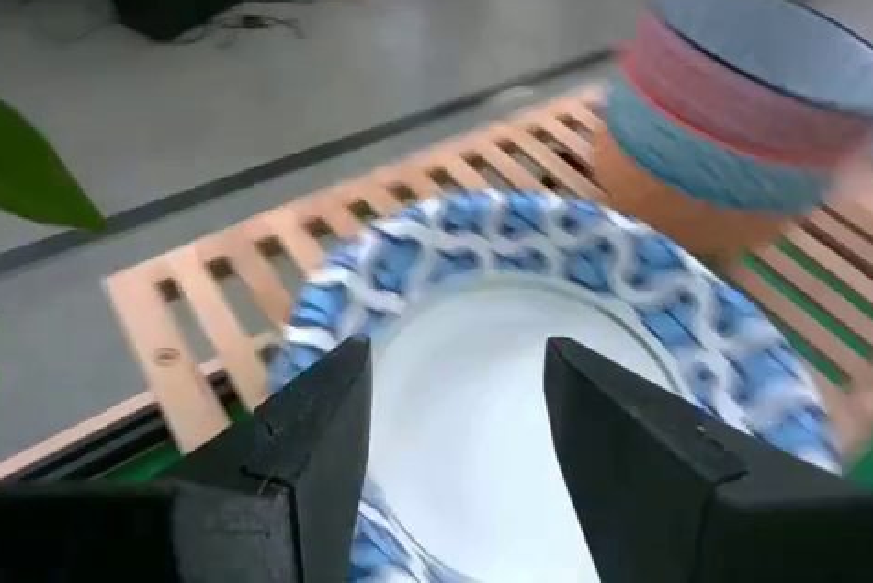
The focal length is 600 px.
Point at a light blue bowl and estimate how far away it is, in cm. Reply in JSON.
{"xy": [741, 181], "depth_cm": 25.3}
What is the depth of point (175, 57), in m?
2.245
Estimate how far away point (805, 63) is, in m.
0.289
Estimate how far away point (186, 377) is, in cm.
25.4
